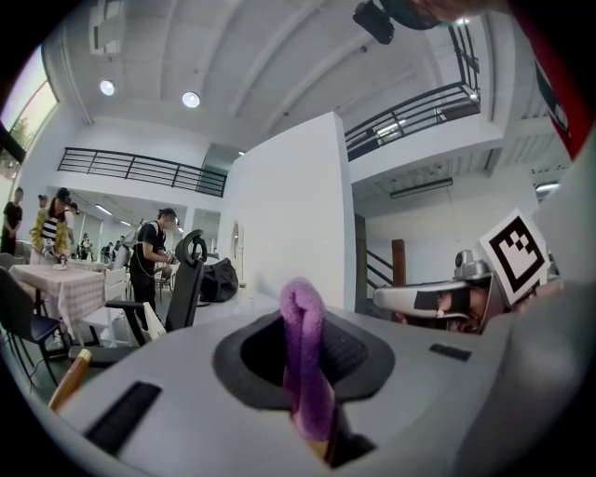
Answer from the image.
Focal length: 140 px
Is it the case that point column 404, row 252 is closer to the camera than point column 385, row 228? yes
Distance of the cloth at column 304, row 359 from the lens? 0.08 meters
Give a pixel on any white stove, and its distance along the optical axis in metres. not in this picture
